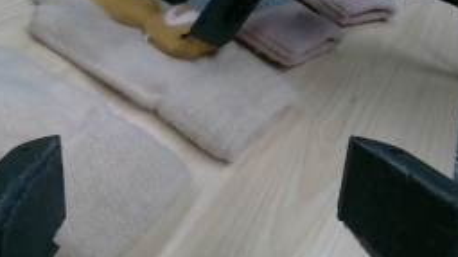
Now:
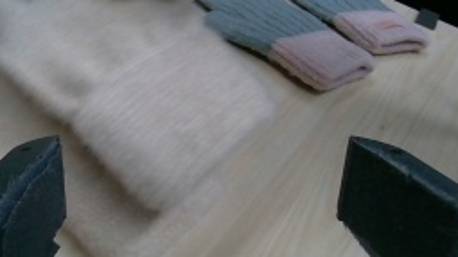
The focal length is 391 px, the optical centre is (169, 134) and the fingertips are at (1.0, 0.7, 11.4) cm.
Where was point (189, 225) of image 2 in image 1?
[151, 221]
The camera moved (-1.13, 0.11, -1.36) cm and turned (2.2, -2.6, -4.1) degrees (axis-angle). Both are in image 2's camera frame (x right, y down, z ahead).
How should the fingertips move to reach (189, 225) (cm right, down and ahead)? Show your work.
Same point in image 1: (151, 221)
Lens distortion: small
Corrected for the turn = (151, 221) rotated by (-2.2, 2.6, 4.1) degrees = (162, 236)
Parallax in x = 162 - 189 = -27 px
Pixels from centre = 162 - 169 = -7 px
Depth = (focal length * move right - pixels from centre * move ahead) / parallax = (391 * (-1.13) - (-7) * (-1.36)) / (-27) = (-441.83 - 9.52) / (-27) = -451.35 / (-27) = 16.7 cm
Right of the camera = (x - centre x) * depth / focal length = (189 - 169) * 16.7 / 391 = 0.9 cm
Down from the camera = (y - centre y) * depth / focal length = (225 - 134) * 16.7 / 391 = 3.9 cm
From the fingertips = (right, down, depth) - fingertips = (0.9, 3.9, 16.7) - (1.0, 0.7, 11.4) = (-0.1, 3.2, 5.3) cm
Would closing now pinch that exact spot? no
